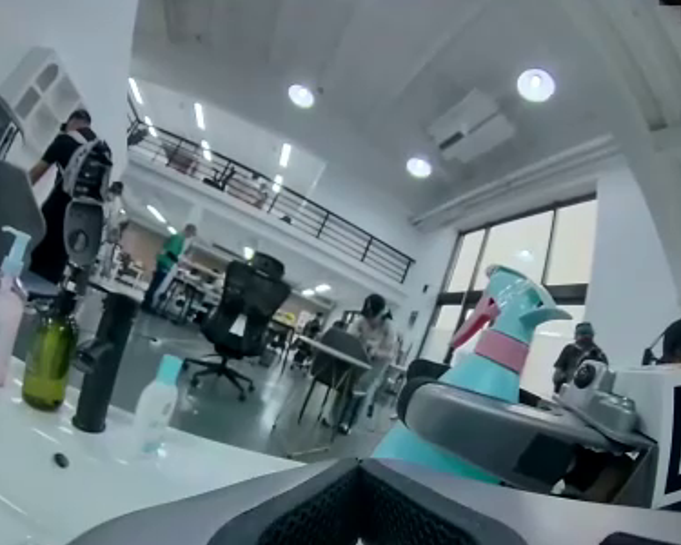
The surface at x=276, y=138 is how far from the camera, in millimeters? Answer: 5920 mm
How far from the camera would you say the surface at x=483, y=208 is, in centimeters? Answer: 532.1 cm
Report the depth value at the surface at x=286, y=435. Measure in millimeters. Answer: 1587 mm
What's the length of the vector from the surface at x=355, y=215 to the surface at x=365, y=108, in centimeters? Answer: 227.0 cm
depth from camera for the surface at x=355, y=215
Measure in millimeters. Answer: 6351 mm
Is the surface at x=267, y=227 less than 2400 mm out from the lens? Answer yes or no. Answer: no
